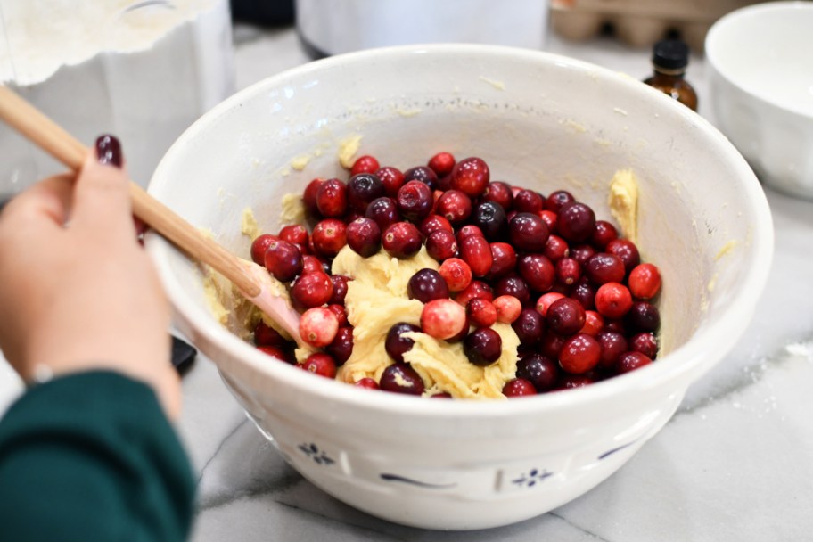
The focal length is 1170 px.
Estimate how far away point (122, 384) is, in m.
0.450
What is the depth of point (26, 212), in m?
0.506
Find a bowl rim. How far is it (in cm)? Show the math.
Position in the image: (484, 409)
Opposite edges: (145, 244), (765, 280)
Apparent span = sqrt((765 - 145)^2 + (280 - 244)^2) = 621 px
Real span ≈ 28.2 cm
Depth = focal length * real span / apparent span = 1170 * 28.2 / 621 = 53.1 cm
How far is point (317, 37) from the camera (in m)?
0.955
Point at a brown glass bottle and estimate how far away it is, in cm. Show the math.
Position in the image: (672, 71)
Opposite edges: (662, 40), (686, 106)
Apparent span = sqrt((686 - 662)^2 + (106 - 40)^2) = 70 px
Real span ≈ 5.1 cm
Depth = focal length * real span / apparent span = 1170 * 5.1 / 70 = 85.2 cm
